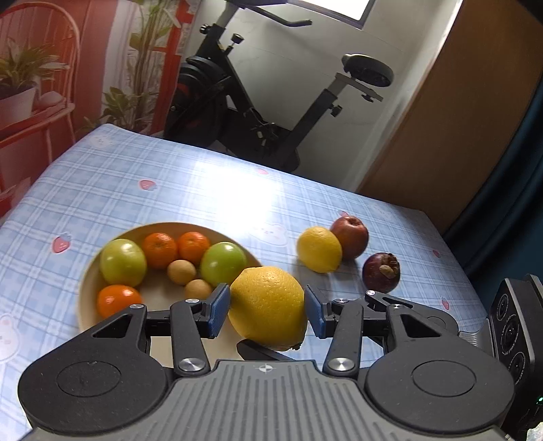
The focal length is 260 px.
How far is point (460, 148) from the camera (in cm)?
48.6
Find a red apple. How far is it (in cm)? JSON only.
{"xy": [349, 236], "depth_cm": 31.5}
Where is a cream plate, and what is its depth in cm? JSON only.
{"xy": [86, 288], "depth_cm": 16.5}
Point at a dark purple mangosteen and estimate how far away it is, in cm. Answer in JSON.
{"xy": [381, 273], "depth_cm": 28.7}
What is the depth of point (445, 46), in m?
0.369
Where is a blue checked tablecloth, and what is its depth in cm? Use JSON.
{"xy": [169, 190], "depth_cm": 31.7}
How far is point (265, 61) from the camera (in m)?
0.977
